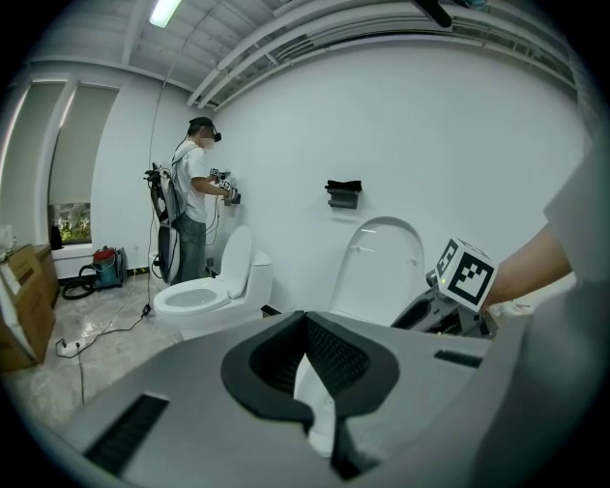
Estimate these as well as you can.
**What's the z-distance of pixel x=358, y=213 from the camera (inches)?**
approximately 33.2in

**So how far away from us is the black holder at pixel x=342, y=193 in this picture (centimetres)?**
approximately 83.6cm

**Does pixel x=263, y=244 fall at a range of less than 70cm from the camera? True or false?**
false

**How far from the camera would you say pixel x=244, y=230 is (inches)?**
approximately 36.7in

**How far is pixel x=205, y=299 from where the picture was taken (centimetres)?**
approximately 82.3cm

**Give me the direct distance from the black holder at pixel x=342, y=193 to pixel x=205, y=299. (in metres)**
approximately 1.105m

